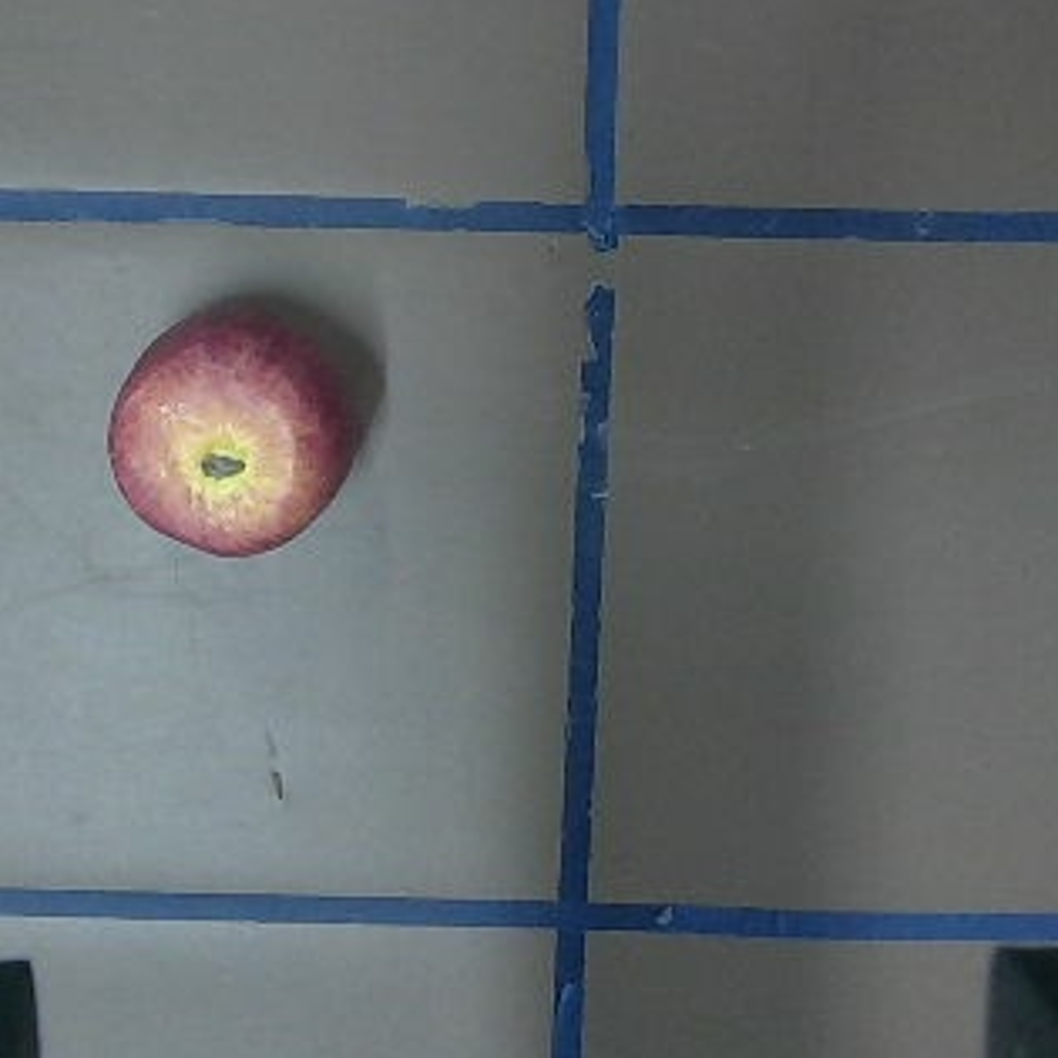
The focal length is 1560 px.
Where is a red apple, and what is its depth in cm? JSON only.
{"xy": [233, 424], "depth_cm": 45.2}
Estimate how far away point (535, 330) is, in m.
0.510
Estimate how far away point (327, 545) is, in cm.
52.1
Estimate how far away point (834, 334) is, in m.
0.508
